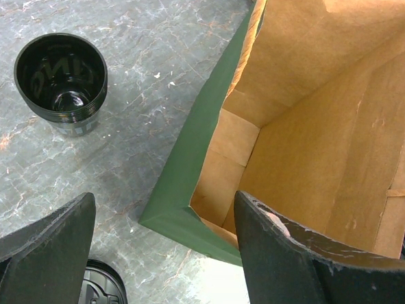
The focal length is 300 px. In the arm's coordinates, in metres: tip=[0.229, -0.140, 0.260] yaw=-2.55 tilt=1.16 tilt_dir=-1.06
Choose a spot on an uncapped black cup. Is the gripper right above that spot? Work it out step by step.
Uncapped black cup: at (61, 82)
Spot straight below the gripper: (132, 226)
Gap right in the picture ~ -0.094 m
Gap up in the picture ~ 0.173 m
Picture right, in the arm's axes = (cos(yaw), sin(yaw)) = (cos(-2.55), sin(-2.55)) = (-0.830, -0.558)
Picture up, in the arm's axes = (-sin(yaw), cos(yaw)) = (0.558, -0.830)
Move = gap right * picture right + gap up * picture up = -0.094 * (-0.830, -0.558) + 0.173 * (0.558, -0.830) = (0.175, -0.091) m
Target = tip + move = (0.229, -0.140) + (0.175, -0.091) = (0.404, -0.231) m
Distance to move = sqrt(0.175**2 + (-0.091)**2) = 0.197 m
Lined up (within 0.02 m)? 0.197 >= 0.02, so no
